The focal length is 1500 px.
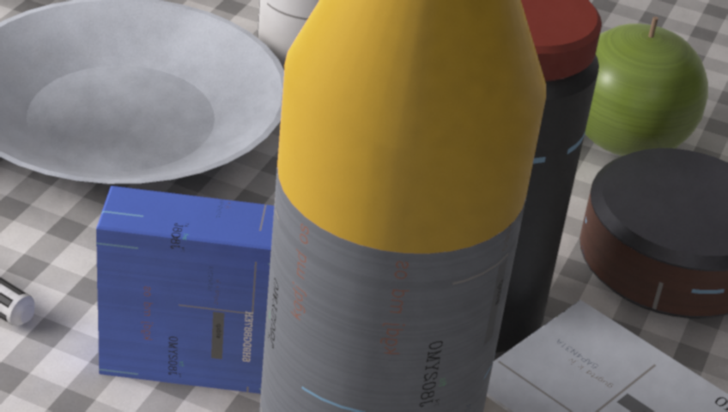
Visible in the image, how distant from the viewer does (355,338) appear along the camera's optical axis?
0.449 metres

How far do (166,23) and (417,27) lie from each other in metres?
0.388

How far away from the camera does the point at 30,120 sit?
711 millimetres

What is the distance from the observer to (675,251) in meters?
0.627

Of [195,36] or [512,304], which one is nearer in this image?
[512,304]

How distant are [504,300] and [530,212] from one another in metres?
0.102

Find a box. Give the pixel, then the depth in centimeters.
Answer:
(183,288), 55.7 centimeters

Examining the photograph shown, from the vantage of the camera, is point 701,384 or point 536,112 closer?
point 536,112

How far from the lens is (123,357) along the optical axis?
580 mm

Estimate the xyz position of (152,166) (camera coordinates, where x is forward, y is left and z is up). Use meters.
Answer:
(0.691, 0.097, 0.018)

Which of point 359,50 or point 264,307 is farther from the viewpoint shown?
point 264,307

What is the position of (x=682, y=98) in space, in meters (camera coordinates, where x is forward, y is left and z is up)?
(0.703, -0.149, 0.050)

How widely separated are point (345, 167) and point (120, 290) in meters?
0.173

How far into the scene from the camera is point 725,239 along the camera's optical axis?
0.636m

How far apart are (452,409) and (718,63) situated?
0.406m

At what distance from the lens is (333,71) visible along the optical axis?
409mm

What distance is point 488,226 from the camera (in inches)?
16.98

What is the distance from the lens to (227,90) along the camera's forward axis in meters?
0.738
